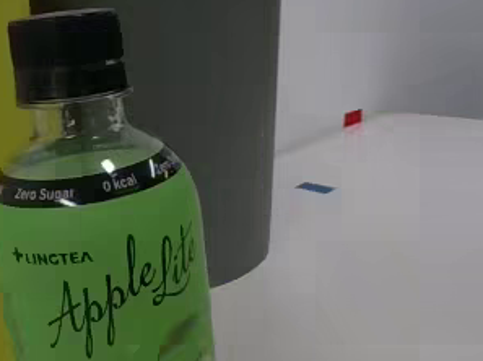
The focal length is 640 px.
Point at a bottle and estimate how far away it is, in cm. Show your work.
Pixel: (113, 339)
Endpoints: (11, 339), (210, 314)
Size in the image = sqrt((210 - 11)^2 + (339 - 314)^2) = 201 px
Actual size: about 5.9 cm
Distance from the camera = focal length * actual size / size in the image = 640 * 5.9 / 201 = 18.8 cm
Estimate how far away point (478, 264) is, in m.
0.457
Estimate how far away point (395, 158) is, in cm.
70.0
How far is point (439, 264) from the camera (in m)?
0.464
